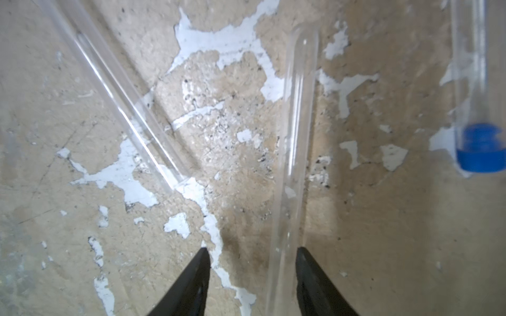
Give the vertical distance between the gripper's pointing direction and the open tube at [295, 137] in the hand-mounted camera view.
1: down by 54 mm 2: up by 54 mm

2

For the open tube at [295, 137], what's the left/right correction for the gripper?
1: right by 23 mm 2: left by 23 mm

1

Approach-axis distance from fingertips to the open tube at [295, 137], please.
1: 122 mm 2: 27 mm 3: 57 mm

2

